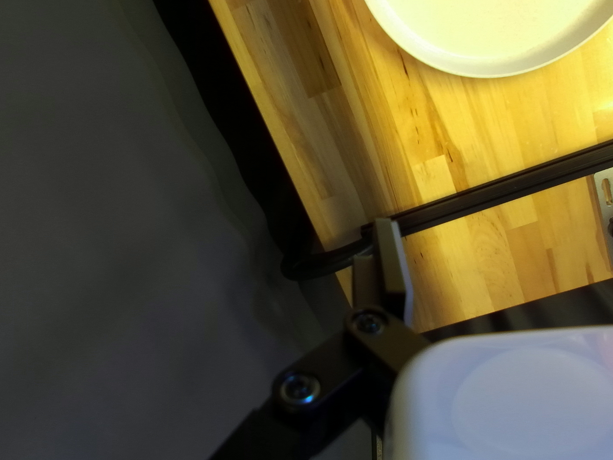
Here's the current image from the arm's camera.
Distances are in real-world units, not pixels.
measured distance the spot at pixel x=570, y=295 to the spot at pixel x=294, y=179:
33.5 cm.
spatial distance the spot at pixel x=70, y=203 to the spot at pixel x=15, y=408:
15.5 cm.
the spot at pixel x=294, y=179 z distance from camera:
47.5 cm.
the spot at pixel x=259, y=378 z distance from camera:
49.8 cm.
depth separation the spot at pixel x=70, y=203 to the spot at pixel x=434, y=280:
12.8 cm.
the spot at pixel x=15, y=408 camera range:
29.5 cm.
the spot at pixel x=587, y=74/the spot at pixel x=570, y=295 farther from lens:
The spot at pixel x=570, y=295.
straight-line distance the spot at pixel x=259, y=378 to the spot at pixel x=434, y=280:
22.3 cm.
